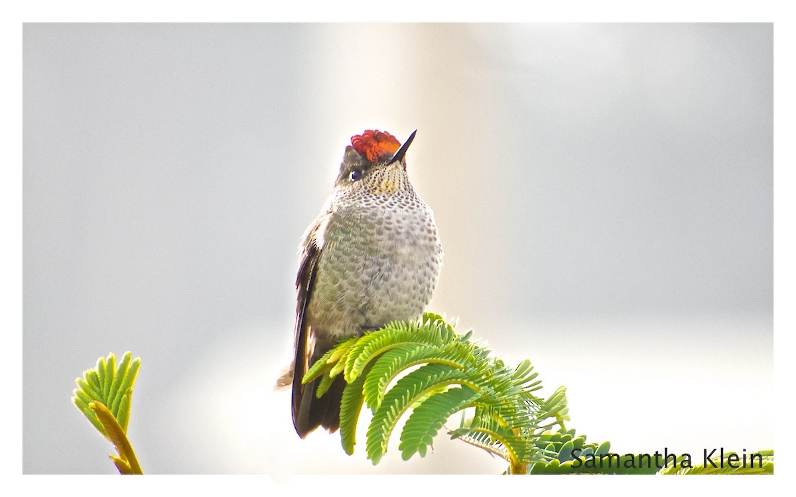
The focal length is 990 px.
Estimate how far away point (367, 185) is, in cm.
29.0
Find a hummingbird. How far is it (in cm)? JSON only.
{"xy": [359, 266], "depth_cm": 28.2}
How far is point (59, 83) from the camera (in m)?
0.341
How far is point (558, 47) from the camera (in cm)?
38.6
